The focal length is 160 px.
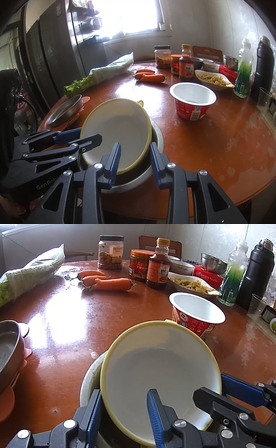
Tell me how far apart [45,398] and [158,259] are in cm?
41.2

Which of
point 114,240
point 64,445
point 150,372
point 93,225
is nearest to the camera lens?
point 64,445

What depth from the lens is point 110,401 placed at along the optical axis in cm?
11.1

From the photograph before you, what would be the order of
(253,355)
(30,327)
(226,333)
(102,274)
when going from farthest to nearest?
(102,274) > (226,333) > (253,355) > (30,327)

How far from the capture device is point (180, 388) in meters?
0.149

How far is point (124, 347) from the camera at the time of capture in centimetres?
13.9

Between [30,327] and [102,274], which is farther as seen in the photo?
[102,274]

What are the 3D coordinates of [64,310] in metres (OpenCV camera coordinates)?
(-0.147, -0.055, 0.296)

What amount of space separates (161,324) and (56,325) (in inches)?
7.64

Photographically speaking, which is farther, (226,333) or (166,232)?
(166,232)

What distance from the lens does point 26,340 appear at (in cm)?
21.3

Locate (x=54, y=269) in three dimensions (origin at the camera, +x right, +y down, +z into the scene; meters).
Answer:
(-0.255, -0.218, 0.413)

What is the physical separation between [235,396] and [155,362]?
3.51 inches

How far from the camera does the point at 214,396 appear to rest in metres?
0.104

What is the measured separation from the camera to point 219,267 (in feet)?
1.599

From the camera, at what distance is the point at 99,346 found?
227 millimetres

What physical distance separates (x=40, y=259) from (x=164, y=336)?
0.470 meters

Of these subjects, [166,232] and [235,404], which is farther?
[166,232]

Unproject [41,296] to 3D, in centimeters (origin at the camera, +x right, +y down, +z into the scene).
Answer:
(-24.1, -10.7, 34.0)

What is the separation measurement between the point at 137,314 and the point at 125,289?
0.364ft

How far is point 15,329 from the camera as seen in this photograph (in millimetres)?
161

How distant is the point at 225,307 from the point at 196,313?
8.51 inches

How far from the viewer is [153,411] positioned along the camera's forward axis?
3.62 inches
